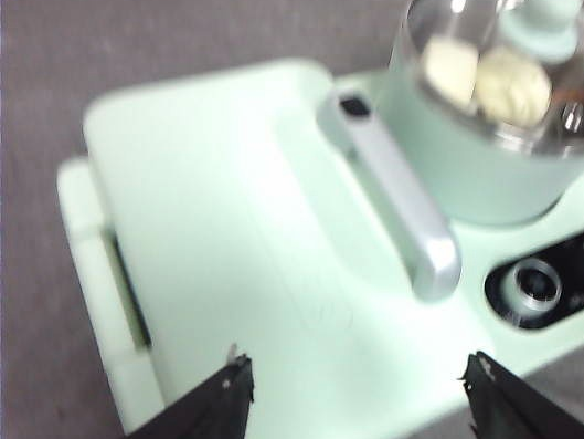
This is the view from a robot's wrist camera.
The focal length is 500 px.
To aim straight at the smooth bun @ 450,71, how far up or down in the end effector's frame should the gripper travel? Measure in centimeters.
Up 6.5 cm
Sighting down the gripper, is the pleated bun @ 511,89 within 5 cm of that line?
No
After going 40 cm forward, am I still short of the smooth bun @ 450,71?
No
does the tool need to go right to center on the smooth bun @ 450,71
Yes
How far is the pleated bun @ 511,89 in front of your fingers, counting only the gripper's forward direction? Measure in centimeters.
24.4 cm
